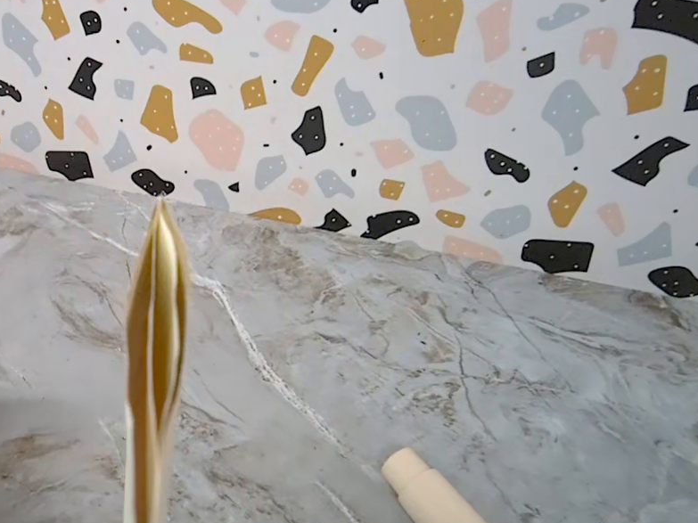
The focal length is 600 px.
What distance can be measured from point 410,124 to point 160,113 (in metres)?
0.24

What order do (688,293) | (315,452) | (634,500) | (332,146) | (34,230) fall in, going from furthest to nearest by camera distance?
(688,293) → (332,146) → (34,230) → (634,500) → (315,452)

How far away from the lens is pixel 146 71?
58.6 cm

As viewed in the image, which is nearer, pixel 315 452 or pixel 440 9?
pixel 315 452

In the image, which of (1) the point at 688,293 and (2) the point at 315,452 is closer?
(2) the point at 315,452

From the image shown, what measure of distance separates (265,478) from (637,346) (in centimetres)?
33.7

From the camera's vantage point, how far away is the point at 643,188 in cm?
62.4

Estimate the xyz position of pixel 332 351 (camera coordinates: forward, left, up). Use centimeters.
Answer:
(50.8, 1.6, -6.9)

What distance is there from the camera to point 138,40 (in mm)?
570

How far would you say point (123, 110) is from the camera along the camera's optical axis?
1.990 ft

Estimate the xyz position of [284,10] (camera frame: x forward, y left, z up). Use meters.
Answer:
(0.555, 0.060, 0.200)

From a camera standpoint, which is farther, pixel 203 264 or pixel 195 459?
pixel 203 264

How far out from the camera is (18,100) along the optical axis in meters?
0.60

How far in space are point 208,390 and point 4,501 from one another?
169mm

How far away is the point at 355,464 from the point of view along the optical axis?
429mm

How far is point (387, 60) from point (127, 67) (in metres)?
0.24

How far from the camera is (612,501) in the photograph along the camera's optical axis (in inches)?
18.12

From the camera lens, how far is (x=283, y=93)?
59.2cm

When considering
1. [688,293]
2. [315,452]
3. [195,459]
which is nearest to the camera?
[195,459]

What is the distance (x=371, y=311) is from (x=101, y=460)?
26.8 centimetres

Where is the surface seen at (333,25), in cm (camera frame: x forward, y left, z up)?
(56.1, 2.0, 18.5)

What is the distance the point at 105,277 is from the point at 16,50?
25.6 cm

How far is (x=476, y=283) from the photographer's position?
0.61 meters
